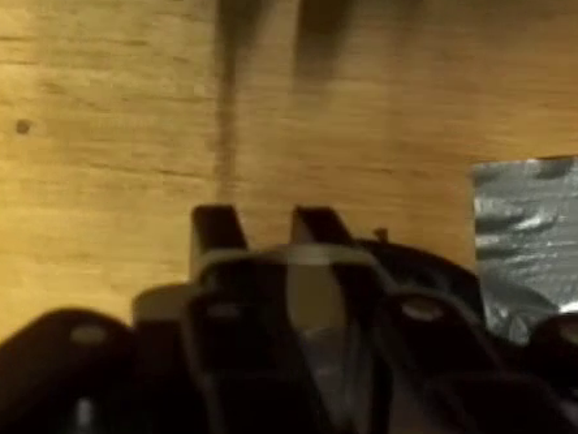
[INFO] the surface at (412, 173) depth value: 244 millimetres
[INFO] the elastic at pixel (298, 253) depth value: 168 millimetres
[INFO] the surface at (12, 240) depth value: 253 millimetres
